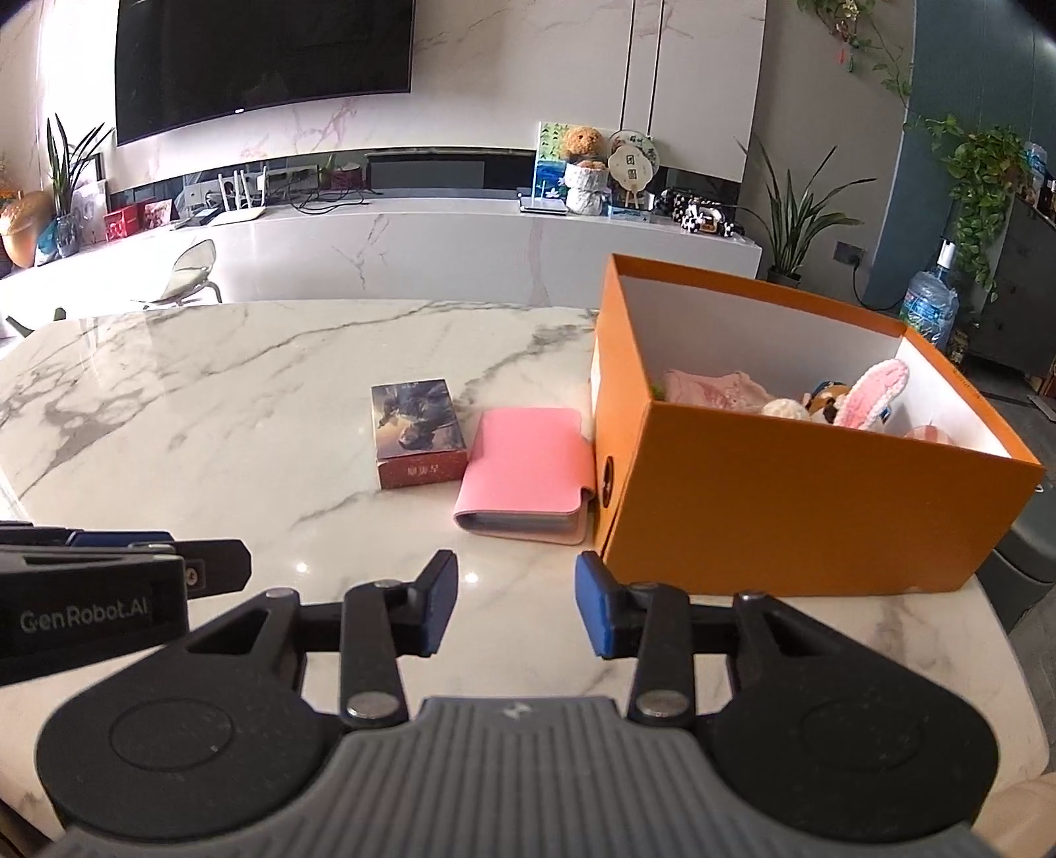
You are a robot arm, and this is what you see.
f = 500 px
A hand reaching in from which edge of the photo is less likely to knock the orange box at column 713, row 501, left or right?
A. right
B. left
B. left
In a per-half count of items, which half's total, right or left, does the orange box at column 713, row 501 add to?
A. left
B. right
B. right
